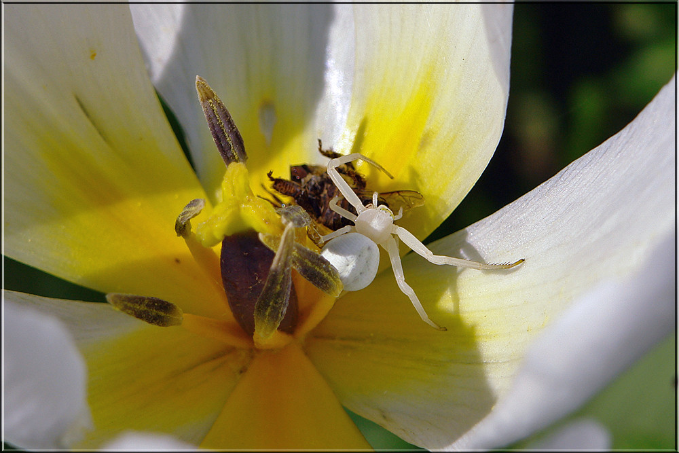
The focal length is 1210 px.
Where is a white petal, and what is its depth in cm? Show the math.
Position in the image: (509, 302)
Endpoints: (349, 408), (675, 166)
Size in pixels = √((675 - 349)² + (408 - 166)²) = 406 px
Actual size ≈ 3.3 cm
Distance = focal length · actual size / size in pixels = 1210 · 3.3 / 406 = 9.8 cm
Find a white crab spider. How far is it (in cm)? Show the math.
Position in the image: (375, 233)
Endpoints: (330, 205), (444, 327)
Size in pixels = √((444 - 330)² + (327 - 205)²) = 167 px
Actual size ≈ 1.5 cm
Distance = focal length · actual size / size in pixels = 1210 · 1.5 / 167 = 10.9 cm
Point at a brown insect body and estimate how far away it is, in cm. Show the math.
Position in the image: (325, 190)
Endpoints: (269, 178), (423, 204)
Size in pixels = √((423 - 269)² + (204 - 178)²) = 156 px
Actual size ≈ 1.4 cm
Distance = focal length · actual size / size in pixels = 1210 · 1.4 / 156 = 10.9 cm
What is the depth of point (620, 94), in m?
0.14
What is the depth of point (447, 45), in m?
0.11
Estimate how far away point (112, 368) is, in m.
0.10
